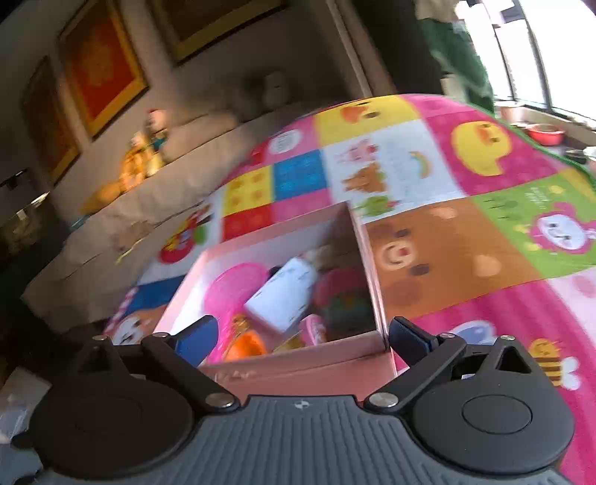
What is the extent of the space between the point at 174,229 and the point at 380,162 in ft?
3.329

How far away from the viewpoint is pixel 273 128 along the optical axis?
44.21 inches

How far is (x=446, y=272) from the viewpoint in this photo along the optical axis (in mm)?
239

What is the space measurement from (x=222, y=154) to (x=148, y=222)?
2.082ft

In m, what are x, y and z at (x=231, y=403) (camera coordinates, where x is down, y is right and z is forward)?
(0.034, -0.016, 0.054)

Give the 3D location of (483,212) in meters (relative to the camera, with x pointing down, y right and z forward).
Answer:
(-0.051, 0.235, 0.301)

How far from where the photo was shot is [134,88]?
1.244 metres

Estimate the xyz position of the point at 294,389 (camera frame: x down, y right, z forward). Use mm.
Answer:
(74, -4, 136)

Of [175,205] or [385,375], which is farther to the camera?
[175,205]

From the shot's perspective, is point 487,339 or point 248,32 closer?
point 487,339

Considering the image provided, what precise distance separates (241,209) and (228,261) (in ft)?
0.565

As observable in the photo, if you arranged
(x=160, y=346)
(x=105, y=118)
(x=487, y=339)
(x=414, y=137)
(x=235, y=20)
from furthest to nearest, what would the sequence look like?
(x=105, y=118)
(x=235, y=20)
(x=414, y=137)
(x=487, y=339)
(x=160, y=346)

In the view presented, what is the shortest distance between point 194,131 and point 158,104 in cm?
42.2

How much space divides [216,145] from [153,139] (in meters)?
0.523

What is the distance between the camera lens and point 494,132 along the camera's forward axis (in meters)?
0.373

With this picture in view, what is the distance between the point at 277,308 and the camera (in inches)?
9.96

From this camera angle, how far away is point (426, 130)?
1.364 feet

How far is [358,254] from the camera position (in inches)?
10.83

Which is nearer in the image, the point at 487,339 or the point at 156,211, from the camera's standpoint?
the point at 487,339

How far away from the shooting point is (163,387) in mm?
56

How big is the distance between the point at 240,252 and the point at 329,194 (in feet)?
0.607

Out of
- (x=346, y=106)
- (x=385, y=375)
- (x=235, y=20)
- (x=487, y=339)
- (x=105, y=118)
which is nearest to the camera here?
(x=385, y=375)

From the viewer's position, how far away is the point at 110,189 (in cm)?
148.3
